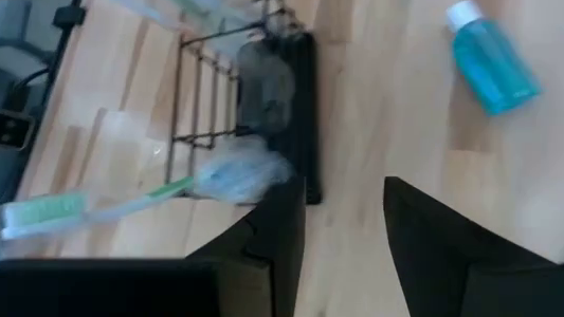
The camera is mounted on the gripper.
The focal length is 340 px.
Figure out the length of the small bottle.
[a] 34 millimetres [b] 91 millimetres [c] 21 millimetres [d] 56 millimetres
b
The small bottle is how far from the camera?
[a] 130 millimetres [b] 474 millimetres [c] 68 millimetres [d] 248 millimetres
d
